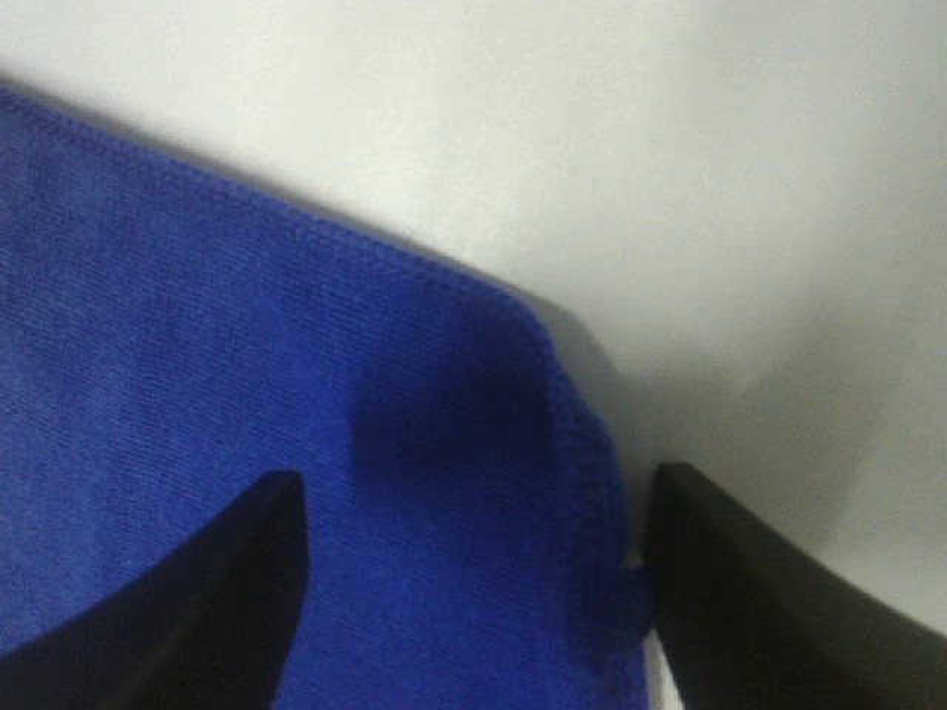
(1) What is the current distance between the fingertips and the royal-blue plush towel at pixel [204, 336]? Use m.
Solution: 0.058 meters
